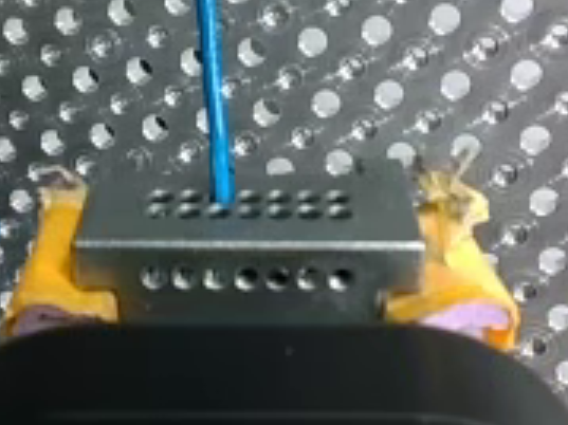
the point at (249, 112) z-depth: 306 mm
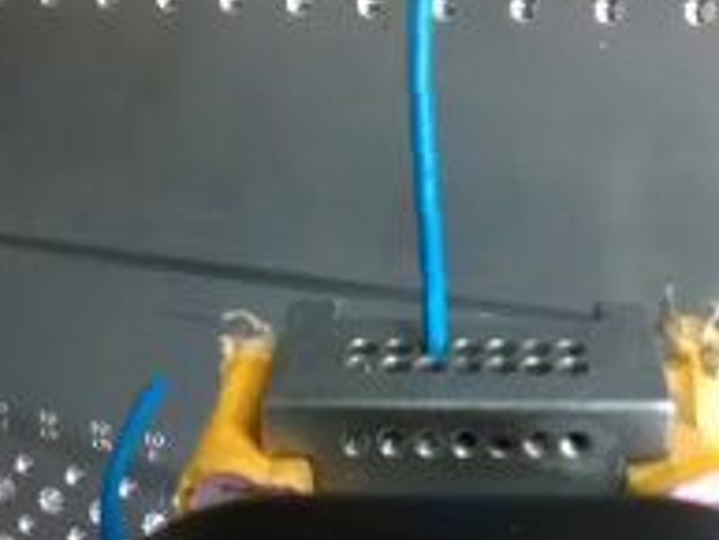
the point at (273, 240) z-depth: 298 mm
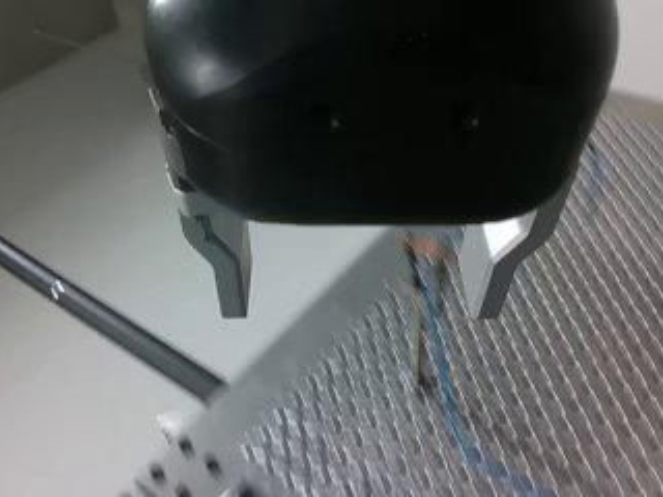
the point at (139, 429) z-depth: 1314 mm
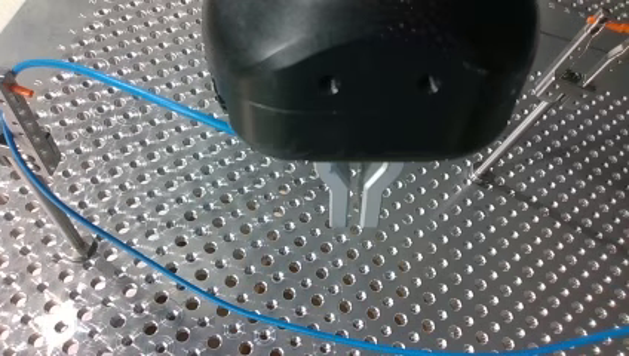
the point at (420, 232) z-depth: 354 mm
